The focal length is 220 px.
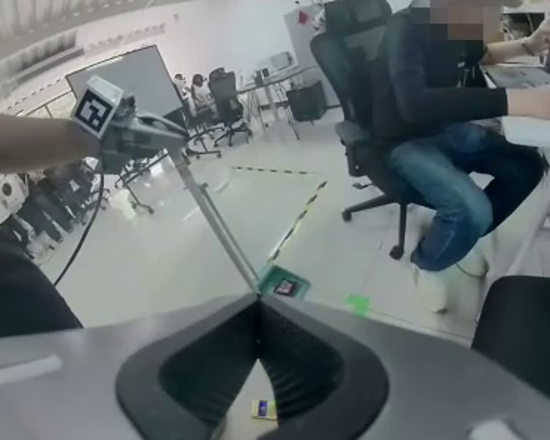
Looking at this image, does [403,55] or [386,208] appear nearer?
[403,55]

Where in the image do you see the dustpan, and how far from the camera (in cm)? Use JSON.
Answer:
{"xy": [283, 285], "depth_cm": 112.7}

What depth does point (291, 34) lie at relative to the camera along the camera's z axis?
8.410 feet

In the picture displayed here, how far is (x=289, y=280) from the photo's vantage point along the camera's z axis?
1132mm

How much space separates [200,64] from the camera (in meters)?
4.027

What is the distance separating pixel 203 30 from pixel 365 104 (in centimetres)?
449.7

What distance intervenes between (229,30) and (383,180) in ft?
14.077

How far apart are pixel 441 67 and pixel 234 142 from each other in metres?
3.104

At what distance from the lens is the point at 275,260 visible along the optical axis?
131.3 centimetres

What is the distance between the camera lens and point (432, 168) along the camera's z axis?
0.609m

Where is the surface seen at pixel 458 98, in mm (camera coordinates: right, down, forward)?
(440, -268, 399)

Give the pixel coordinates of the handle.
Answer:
(206,211)

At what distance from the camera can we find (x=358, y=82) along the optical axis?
0.940m

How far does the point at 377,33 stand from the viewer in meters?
0.825

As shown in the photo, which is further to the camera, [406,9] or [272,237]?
[272,237]

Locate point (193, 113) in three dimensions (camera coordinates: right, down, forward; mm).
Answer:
(-1414, -1838, 3443)

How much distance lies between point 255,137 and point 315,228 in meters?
2.272

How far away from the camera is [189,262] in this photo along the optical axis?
1.556 m

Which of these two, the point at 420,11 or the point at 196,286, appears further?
the point at 196,286
